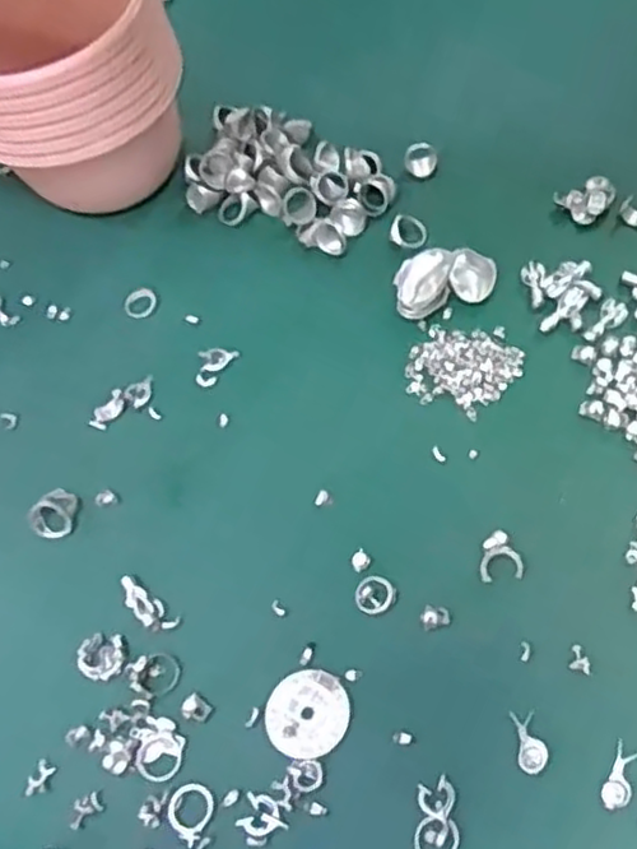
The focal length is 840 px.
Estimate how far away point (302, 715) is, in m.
0.43
